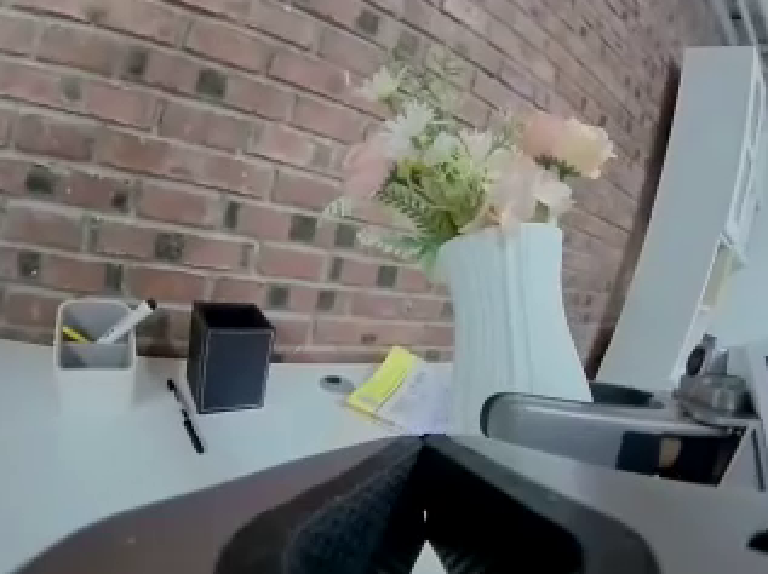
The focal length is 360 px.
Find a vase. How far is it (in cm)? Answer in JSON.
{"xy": [500, 274], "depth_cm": 17.9}
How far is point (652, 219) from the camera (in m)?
1.099
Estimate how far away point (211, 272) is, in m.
0.500
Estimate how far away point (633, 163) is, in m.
1.079
